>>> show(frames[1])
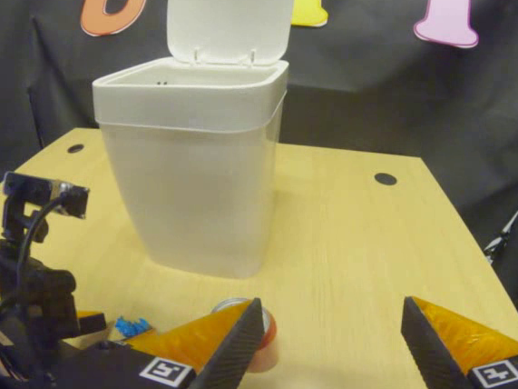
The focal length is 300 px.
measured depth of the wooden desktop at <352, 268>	16 in.
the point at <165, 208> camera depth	13 in.
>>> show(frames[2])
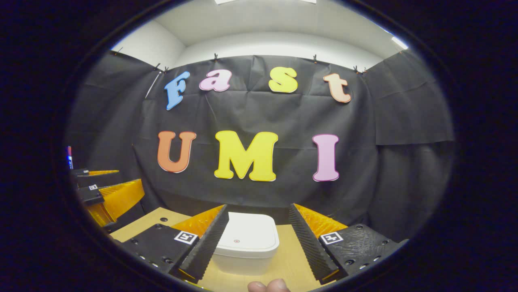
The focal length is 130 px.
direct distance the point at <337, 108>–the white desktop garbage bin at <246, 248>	35 in.
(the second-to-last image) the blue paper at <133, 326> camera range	12 in.
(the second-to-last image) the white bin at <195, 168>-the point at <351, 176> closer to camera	The white bin at <195, 168>.
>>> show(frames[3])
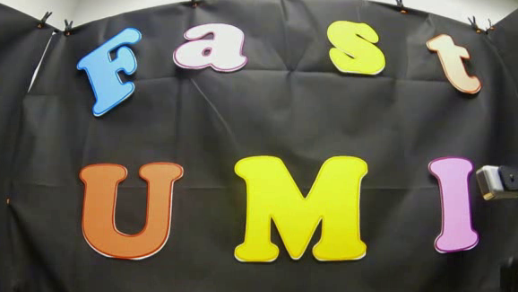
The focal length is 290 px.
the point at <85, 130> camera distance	27 in.
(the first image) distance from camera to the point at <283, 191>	23 in.
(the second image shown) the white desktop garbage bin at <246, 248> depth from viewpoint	10 in.
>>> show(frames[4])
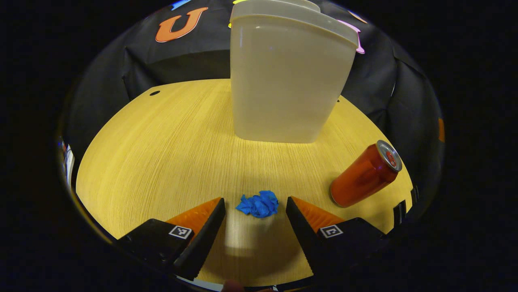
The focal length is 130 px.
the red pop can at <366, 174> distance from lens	4 in.
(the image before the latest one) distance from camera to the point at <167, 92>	29 in.
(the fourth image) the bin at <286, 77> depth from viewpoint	5 in.
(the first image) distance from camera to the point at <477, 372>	2 in.
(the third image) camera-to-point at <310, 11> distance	34 in.
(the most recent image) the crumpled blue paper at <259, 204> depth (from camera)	5 in.
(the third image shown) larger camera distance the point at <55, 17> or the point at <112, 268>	The point at <55, 17>.
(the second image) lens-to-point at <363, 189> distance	25 in.
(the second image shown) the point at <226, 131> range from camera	28 in.
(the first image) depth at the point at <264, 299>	14 in.
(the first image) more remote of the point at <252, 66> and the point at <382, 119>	The point at <382, 119>.
